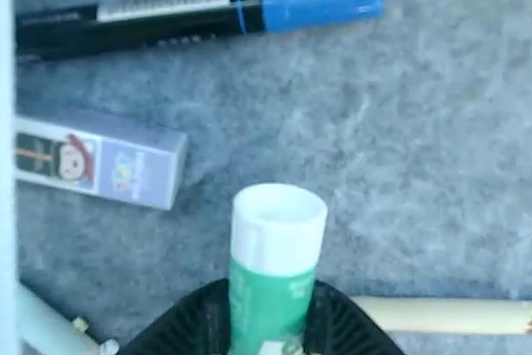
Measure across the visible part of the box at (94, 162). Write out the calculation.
True size ≈ 2.0 cm
Opposite edges: (88, 194), (105, 114)
Size in the image = √((105 − 88)² + (194 − 114)²) = 82 px
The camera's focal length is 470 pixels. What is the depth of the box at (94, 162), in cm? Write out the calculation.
Depth = focal length × true size / size in the image = 470 × 2.0 / 82 = 11.5 cm
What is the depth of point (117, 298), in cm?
15.0
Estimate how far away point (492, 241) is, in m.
0.138
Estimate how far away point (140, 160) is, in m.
0.112
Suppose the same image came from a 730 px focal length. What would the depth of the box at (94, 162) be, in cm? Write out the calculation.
Depth = focal length × true size / size in the image = 730 × 2.0 / 82 = 17.8 cm
